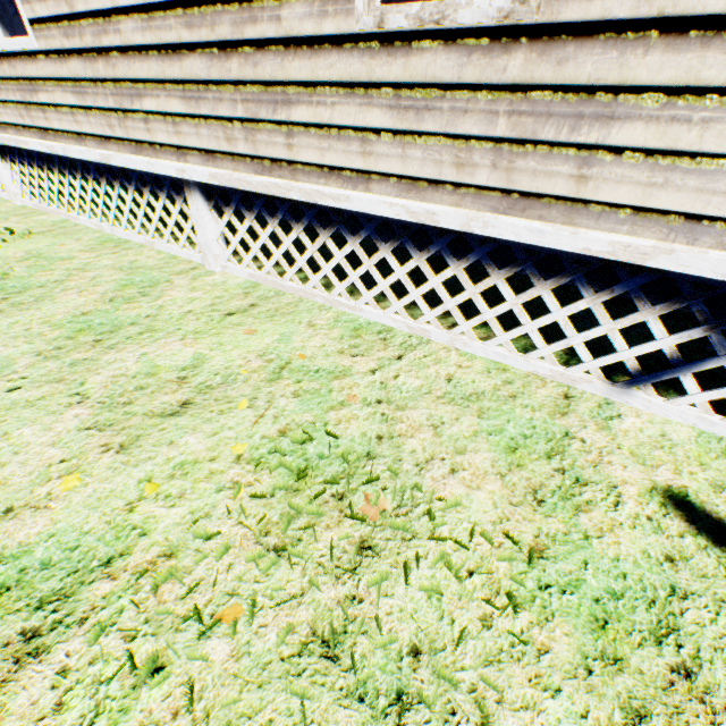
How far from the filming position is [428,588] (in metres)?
1.54

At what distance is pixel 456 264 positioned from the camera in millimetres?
2654

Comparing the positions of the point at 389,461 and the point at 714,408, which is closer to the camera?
the point at 389,461

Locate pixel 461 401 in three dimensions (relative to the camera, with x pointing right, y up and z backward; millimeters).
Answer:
(675, -262, -2498)

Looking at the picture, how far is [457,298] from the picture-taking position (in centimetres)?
279

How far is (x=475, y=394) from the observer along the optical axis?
2.56m

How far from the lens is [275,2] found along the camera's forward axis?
2.32 m

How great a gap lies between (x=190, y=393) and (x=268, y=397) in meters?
0.55

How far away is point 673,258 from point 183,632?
2.79 m

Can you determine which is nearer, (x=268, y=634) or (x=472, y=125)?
(x=268, y=634)

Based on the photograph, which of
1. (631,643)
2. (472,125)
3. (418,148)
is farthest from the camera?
(418,148)

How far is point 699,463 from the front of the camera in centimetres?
211

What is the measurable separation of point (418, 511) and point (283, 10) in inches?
124

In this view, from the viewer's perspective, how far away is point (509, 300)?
8.45 feet

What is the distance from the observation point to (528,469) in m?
2.06

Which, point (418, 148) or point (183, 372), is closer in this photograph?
point (418, 148)

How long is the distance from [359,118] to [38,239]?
16.4 ft

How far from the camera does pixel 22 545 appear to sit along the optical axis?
168cm

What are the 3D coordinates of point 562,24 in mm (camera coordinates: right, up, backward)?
(930, 1581, -1695)

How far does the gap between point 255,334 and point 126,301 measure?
151 cm

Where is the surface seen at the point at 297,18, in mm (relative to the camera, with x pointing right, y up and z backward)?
(-413, 2182, -2301)

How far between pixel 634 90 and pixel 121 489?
3.19 m

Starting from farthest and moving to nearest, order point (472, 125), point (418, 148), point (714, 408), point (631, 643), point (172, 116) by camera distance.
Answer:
point (172, 116), point (714, 408), point (418, 148), point (472, 125), point (631, 643)
